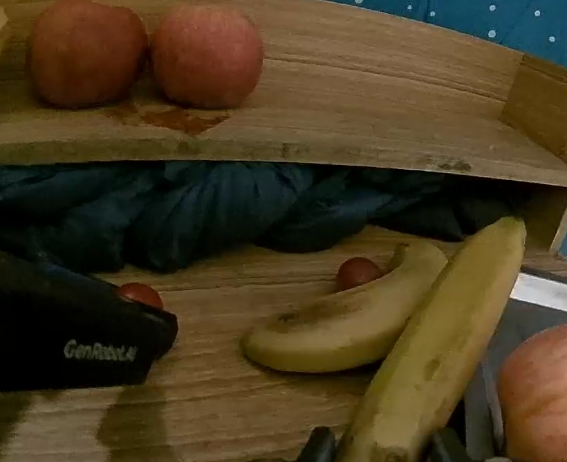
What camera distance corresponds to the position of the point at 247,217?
0.260 metres

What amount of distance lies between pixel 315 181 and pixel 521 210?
0.643ft

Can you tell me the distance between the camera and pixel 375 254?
0.311 m

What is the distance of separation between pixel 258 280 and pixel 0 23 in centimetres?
20.2

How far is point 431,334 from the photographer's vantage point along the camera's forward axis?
177 mm

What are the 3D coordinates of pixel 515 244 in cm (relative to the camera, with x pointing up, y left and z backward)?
(-0.4, -9.4, -19.4)

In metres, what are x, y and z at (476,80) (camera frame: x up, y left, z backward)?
(0.130, -0.154, -0.395)

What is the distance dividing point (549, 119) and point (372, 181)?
174 millimetres

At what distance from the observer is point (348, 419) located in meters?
0.188

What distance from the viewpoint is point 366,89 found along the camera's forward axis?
1.204ft

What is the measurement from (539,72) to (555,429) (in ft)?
1.103

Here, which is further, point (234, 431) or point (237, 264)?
point (237, 264)

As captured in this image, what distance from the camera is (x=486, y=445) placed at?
0.538ft

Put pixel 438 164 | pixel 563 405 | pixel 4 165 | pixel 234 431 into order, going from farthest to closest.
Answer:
pixel 438 164 > pixel 4 165 > pixel 234 431 > pixel 563 405

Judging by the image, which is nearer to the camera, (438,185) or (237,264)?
(237,264)

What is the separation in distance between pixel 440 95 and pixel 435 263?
0.658 feet

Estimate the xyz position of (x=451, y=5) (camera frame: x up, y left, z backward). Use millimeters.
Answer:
(192, -129, -383)

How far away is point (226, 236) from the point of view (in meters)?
0.262

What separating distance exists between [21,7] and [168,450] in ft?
0.902

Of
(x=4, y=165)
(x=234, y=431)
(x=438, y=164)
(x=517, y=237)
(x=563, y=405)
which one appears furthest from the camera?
(x=438, y=164)

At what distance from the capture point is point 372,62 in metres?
0.366

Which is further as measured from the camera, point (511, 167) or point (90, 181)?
point (511, 167)

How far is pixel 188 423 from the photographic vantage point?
0.580ft
